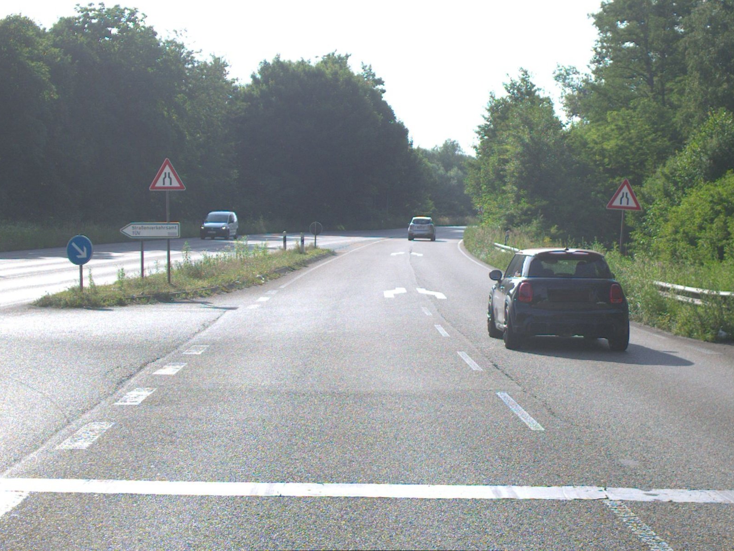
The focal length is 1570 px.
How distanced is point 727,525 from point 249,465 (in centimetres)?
337

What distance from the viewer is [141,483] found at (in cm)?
968

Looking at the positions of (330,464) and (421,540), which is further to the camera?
(330,464)

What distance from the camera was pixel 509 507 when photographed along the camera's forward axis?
359 inches

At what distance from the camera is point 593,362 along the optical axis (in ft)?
65.2

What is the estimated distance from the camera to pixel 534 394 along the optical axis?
15.9 meters

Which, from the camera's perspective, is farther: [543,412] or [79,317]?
[79,317]

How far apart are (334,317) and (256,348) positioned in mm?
7484

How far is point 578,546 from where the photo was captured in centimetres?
802

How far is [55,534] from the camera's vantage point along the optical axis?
26.6 feet

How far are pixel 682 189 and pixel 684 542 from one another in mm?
60656

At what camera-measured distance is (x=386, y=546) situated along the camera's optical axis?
26.0 feet

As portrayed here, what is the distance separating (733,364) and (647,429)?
7376 millimetres

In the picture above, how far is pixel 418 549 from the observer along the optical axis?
783 centimetres

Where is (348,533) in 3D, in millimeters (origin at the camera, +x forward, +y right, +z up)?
(8256, -95, -1346)

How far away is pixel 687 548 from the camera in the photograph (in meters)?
7.99

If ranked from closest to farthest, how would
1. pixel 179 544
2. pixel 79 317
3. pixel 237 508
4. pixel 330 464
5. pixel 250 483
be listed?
pixel 179 544 < pixel 237 508 < pixel 250 483 < pixel 330 464 < pixel 79 317

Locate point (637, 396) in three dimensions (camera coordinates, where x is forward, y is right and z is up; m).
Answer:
(15.77, 2.71, -1.20)

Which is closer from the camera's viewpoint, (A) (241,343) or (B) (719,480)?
(B) (719,480)

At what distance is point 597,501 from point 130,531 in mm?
2852

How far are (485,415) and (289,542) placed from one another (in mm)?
6059

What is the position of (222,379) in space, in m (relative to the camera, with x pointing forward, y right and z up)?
(16.57, -1.52, -1.09)

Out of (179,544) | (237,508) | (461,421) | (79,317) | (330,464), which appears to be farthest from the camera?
(79,317)
